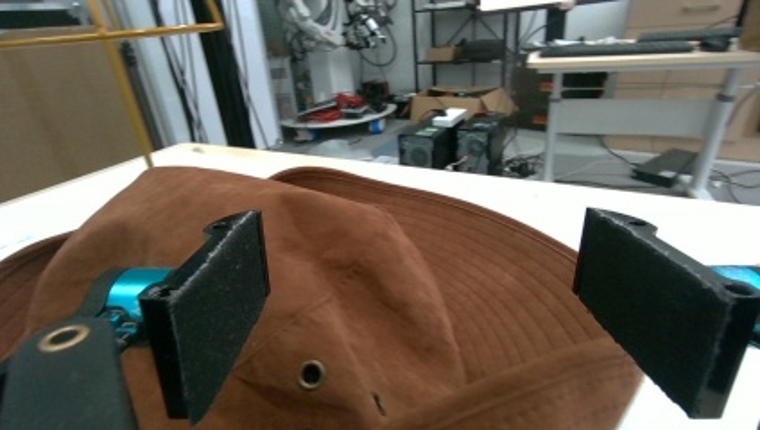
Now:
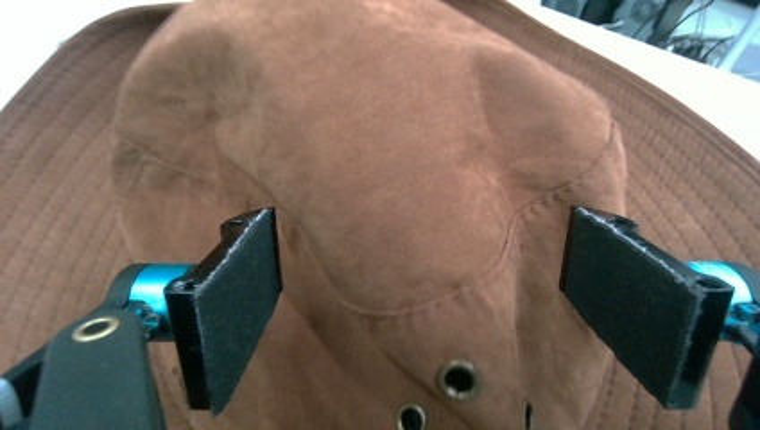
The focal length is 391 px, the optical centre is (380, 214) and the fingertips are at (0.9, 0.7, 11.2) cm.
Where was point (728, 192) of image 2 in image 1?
[521, 251]
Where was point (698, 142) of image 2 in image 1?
[494, 226]
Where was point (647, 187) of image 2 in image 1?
[476, 264]
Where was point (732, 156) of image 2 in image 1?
[515, 228]
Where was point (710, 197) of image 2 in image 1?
[513, 258]
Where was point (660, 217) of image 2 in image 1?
[489, 281]
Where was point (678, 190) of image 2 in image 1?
[495, 260]
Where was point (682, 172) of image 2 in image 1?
[493, 248]
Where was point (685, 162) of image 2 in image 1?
[492, 240]
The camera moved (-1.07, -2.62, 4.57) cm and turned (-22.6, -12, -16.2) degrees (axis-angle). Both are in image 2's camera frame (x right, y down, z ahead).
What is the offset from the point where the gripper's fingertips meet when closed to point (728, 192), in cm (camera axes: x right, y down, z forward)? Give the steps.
Match in image 1: (521, 251)
Lens distortion: small
Without the rotation = (521, 251) rotated by (22.6, 12, 16.2) degrees = (631, 147)
Shift in x = 631 - 728 = -97 px
Pixels from centre = 631 - 380 = 251 px
Depth = (focal length * move right - pixels from centre * move ahead) / shift = (391 * (-1.07) - 251 * 4.57) / (-97) = (-418.37 - 1147.07) / (-97) = -1565.44 / (-97) = 16.1 cm
Right of the camera ≈ 14.5 cm
Down from the camera ≈ -0.9 cm
Offset = (right, down, depth) - fingertips = (14.5, -0.9, 16.1) - (0.9, 0.7, 11.2) = (13.6, -1.6, 4.9) cm
Would the fingertips close on that exact spot? no
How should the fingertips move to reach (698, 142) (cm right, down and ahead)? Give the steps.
Match in image 1: (494, 226)
Lens distortion: small
Without the rotation = (494, 226) rotated by (22.6, 12, 16.2) degrees = (614, 111)
Shift in x = 614 - 698 = -84 px
Pixels from centre = 614 - 380 = 234 px
Depth = (focal length * move right - pixels from centre * move ahead) / shift = (391 * (-1.07) - 234 * 4.57) / (-84) = (-418.37 - 1069.38) / (-84) = -1487.75 / (-84) = 17.7 cm
Right of the camera ≈ 14.6 cm
Down from the camera ≈ -3.3 cm
Offset = (right, down, depth) - fingertips = (14.6, -3.3, 17.7) - (0.9, 0.7, 11.2) = (13.7, -4.0, 6.5) cm
Would the fingertips close on that exact spot? no
